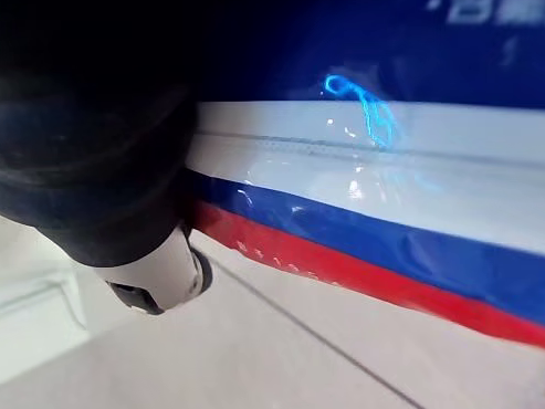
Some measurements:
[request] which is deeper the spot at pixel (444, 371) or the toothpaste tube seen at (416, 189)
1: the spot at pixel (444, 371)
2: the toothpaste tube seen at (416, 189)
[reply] 1
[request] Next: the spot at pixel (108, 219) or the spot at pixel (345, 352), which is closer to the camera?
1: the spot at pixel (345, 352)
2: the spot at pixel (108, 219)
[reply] 2
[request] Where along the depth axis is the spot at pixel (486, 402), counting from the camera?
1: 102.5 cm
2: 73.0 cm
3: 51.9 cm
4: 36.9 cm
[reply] 4
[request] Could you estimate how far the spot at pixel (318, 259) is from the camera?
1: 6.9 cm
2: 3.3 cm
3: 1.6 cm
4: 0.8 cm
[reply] 1
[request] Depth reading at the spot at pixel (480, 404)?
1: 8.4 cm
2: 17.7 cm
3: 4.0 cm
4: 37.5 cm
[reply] 4
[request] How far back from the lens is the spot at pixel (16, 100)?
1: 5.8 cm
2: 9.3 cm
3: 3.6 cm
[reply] 1
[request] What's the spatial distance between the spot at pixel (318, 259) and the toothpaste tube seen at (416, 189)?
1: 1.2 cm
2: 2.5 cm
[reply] 2
